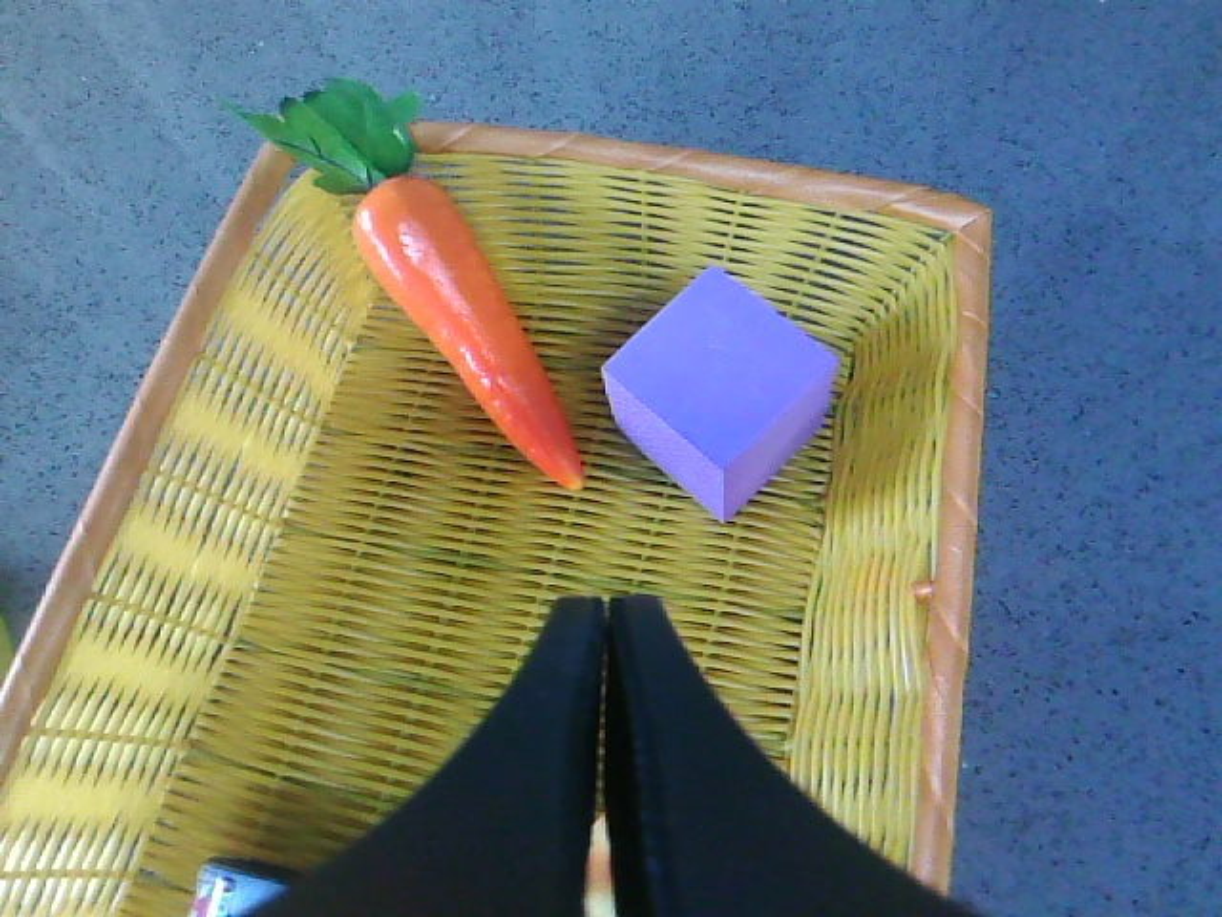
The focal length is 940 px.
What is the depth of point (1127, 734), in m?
0.34
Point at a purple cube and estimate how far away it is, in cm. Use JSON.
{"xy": [724, 388], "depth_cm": 32.8}
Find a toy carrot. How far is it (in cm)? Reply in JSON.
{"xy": [463, 316], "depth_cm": 36.6}
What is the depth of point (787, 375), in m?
0.33
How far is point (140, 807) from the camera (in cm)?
33.3
